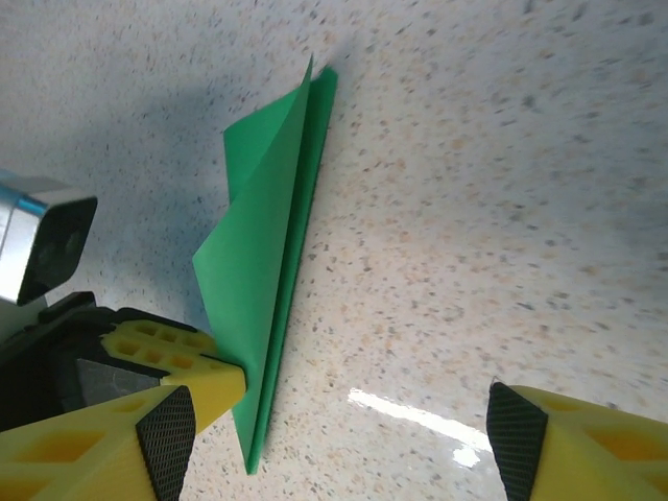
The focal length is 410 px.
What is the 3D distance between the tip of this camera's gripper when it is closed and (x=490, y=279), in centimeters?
8.0

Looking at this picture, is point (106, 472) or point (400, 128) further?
point (400, 128)

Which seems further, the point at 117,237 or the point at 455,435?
the point at 117,237

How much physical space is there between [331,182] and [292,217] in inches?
1.01

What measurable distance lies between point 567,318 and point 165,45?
0.928 ft

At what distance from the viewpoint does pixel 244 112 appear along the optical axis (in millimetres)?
223

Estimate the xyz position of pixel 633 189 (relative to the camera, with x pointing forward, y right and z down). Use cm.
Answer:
(11.9, 8.8, -1.9)

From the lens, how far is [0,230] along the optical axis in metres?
0.14

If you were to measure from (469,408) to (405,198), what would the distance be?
84 millimetres

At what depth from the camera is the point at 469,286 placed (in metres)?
0.15

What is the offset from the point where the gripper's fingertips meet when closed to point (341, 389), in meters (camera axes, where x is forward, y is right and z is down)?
(0.096, 0.002, 0.028)

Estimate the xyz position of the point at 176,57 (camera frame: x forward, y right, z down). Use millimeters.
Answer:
(262, -103, -127)

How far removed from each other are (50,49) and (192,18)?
0.25m

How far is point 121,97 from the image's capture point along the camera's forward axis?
310 mm

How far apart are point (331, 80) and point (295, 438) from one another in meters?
0.18

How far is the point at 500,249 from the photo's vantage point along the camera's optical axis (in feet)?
0.47

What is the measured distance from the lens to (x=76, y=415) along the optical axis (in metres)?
0.07

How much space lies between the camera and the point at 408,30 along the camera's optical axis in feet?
0.53

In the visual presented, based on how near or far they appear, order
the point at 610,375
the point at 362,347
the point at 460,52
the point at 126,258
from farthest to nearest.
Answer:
the point at 126,258, the point at 362,347, the point at 460,52, the point at 610,375

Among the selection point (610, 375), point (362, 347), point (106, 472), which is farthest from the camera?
point (362, 347)

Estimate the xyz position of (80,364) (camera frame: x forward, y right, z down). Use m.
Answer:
(0.159, -0.100, 0.043)

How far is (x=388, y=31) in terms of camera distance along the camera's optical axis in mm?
166

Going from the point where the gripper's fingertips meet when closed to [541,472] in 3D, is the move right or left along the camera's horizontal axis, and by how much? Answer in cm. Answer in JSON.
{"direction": "right", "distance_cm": 3.5}

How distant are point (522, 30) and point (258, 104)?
0.430ft

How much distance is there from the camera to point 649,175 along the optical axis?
116mm

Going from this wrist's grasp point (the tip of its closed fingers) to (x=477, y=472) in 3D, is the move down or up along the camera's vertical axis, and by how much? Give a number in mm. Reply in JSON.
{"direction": "down", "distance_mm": 47}

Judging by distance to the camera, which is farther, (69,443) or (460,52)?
(460,52)
